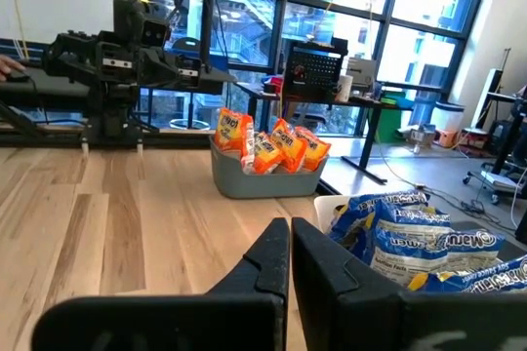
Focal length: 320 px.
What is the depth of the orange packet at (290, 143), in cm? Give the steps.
Physical size ≈ 4.5 cm
Endpoints: (279, 148), (303, 139)
Size in pixels = √((303 − 279)² + (148 − 139)²) = 26 px
Distance = focal length × physical size ÷ size in pixels = 320 × 4.5 ÷ 26 = 55.4 cm
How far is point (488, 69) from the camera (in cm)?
479.2
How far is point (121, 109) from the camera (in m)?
0.67
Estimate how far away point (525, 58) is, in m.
4.71
